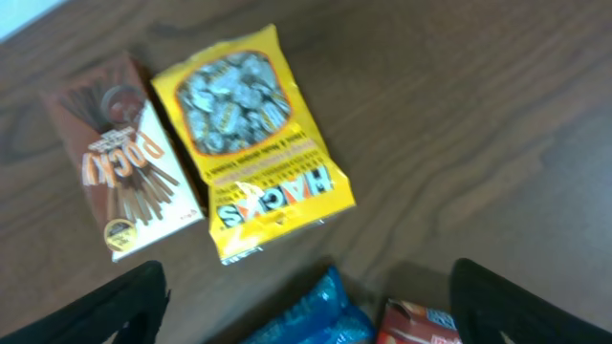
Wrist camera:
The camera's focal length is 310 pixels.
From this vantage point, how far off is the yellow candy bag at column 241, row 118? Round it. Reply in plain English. In this image, the depth of the yellow candy bag at column 241, row 118 is roughly 24 centimeters.
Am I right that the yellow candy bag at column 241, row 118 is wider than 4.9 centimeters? yes
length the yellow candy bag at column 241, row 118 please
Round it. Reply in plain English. The longest side of the yellow candy bag at column 241, row 118 is approximately 16 centimeters.
